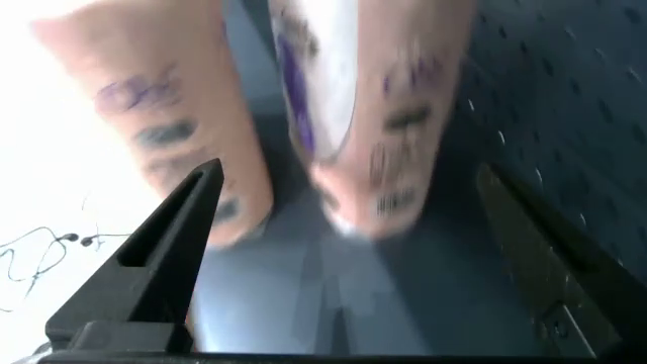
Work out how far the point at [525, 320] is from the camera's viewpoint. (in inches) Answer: Around 8.6 inches.
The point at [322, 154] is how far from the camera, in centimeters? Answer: Looks like 21.0 centimeters.
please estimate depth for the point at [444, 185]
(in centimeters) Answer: That's 27.9 centimeters.
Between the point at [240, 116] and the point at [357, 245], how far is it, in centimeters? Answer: The distance is about 13.0 centimeters.
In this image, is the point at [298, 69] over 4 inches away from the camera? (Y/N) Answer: Y
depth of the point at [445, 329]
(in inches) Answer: I'd estimate 8.5 inches.
